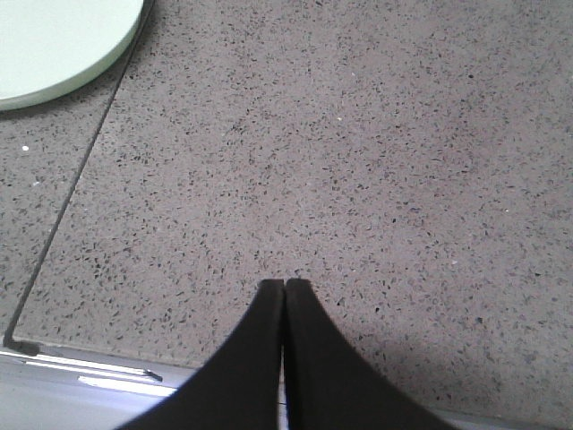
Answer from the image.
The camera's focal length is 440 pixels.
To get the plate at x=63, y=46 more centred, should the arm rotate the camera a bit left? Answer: yes
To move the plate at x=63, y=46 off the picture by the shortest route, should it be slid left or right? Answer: left
